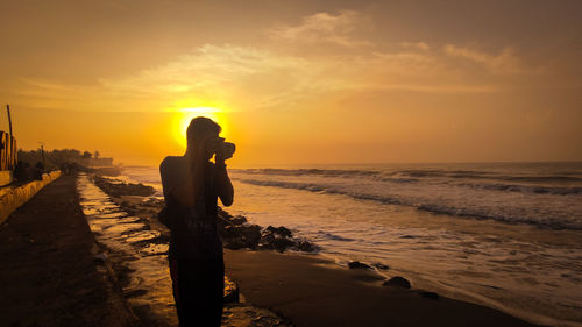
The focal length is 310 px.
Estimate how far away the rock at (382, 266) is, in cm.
584.8
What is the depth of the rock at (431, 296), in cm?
429.7
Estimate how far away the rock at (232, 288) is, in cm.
317.0
